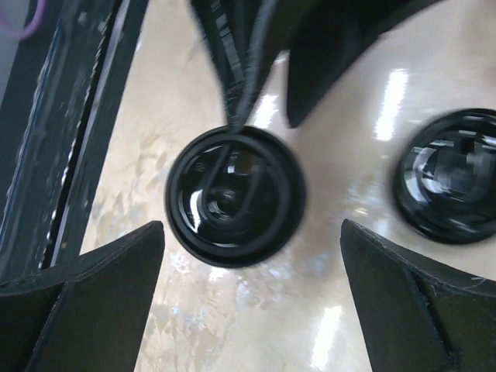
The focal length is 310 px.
Would a 0.01m advance of the TCP along its approach vector fall short of the black lid at pixel (x=235, y=190)? Yes or no? Yes
sideways move needed to align with the black lid at pixel (x=235, y=190)? Left: 0.009m
